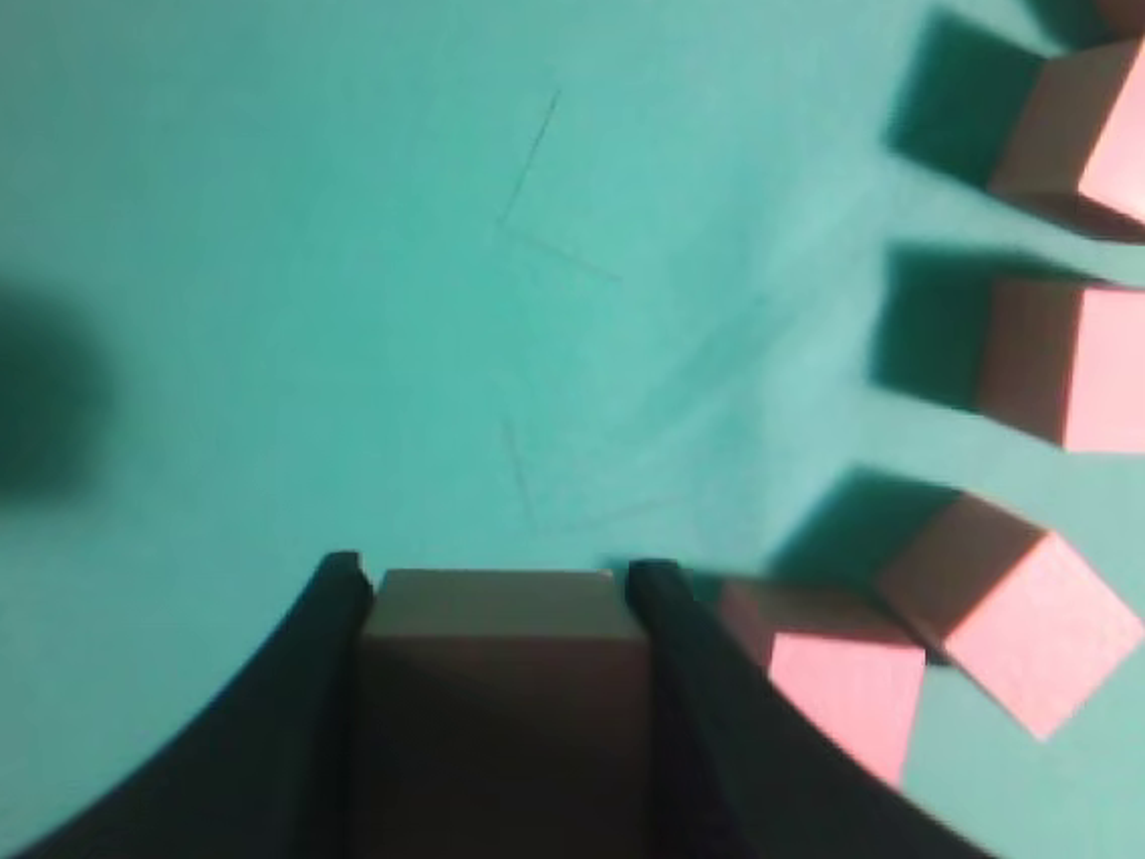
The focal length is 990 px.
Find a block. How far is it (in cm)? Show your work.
Position in the image: (500, 708)
Edge pixels: (351, 713), (652, 713)
Size in pixels = 652 - 351 = 301 px
Physical size: about 2.8 cm
Depth = focal length * physical size / size in pixels = 990 * 2.8 / 301 = 9.2 cm
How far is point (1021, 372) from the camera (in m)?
0.20
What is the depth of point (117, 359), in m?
0.20
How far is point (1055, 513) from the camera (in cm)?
22.1
